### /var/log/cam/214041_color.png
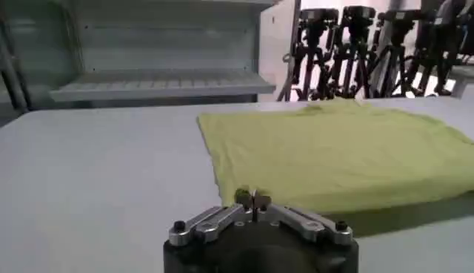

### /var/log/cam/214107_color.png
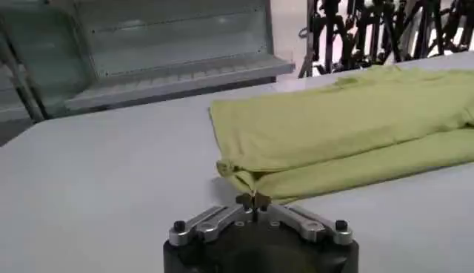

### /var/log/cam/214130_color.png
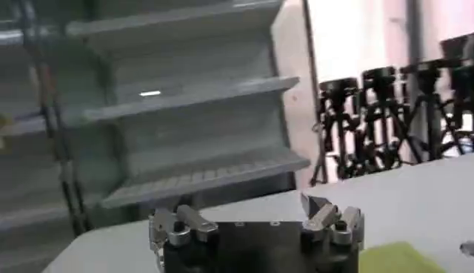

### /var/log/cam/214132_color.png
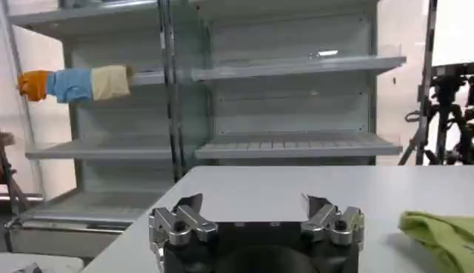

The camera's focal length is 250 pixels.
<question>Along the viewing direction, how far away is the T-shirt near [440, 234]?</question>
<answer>272 mm</answer>
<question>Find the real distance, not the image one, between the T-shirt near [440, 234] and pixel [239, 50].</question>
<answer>1320 mm</answer>
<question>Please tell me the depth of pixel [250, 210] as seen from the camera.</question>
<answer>428 mm</answer>
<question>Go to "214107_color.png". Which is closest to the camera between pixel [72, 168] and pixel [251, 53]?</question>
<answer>pixel [72, 168]</answer>
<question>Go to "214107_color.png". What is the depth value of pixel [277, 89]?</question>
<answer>520 mm</answer>
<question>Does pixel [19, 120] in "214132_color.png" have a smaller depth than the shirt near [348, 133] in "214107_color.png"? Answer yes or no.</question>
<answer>no</answer>
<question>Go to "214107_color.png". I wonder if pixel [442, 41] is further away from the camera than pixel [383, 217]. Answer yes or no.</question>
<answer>yes</answer>
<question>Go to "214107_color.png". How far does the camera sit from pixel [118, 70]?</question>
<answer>1209 mm</answer>
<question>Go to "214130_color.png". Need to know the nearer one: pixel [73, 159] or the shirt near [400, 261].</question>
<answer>the shirt near [400, 261]</answer>
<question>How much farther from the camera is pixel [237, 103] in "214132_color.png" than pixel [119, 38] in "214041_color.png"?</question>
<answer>247 mm</answer>
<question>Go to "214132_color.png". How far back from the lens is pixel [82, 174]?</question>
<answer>1643 mm</answer>
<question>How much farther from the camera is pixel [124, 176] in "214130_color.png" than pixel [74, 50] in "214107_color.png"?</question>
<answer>218 mm</answer>
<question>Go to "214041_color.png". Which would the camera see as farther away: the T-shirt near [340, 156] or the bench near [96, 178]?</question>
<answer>the T-shirt</answer>
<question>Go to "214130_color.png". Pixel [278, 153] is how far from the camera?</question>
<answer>1271 mm</answer>
